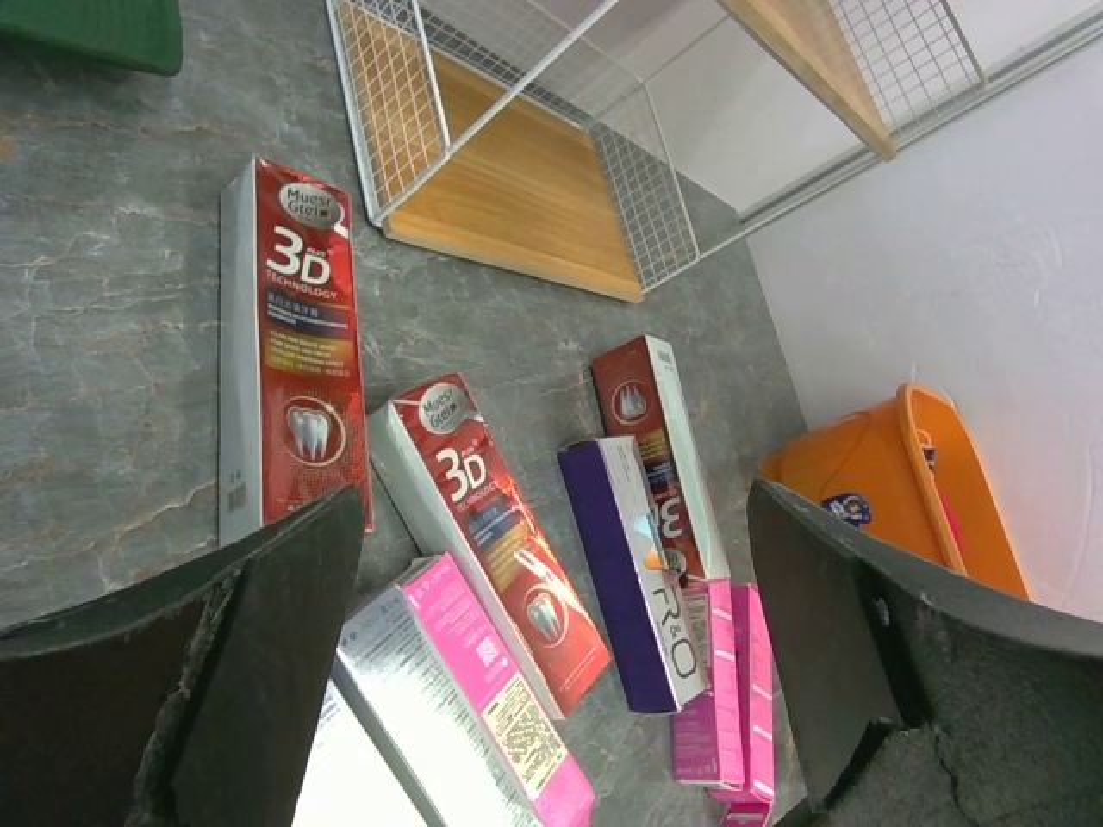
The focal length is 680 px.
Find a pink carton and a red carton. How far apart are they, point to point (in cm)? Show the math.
Pink carton: pixel (707, 741), depth ~ 46.4 cm
Red carton: pixel (638, 379), depth ~ 53.3 cm
Difference in the image plane ~ 25.7 cm
Depth difference = 53.3 - 46.4 = 6.9 cm
Total distance = sqrt(difference in the image plane**2 + depth difference**2) = sqrt(25.7**2 + 6.9**2) = 26.6 cm
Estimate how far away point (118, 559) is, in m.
0.271
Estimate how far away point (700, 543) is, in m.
0.486
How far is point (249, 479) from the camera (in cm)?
28.6
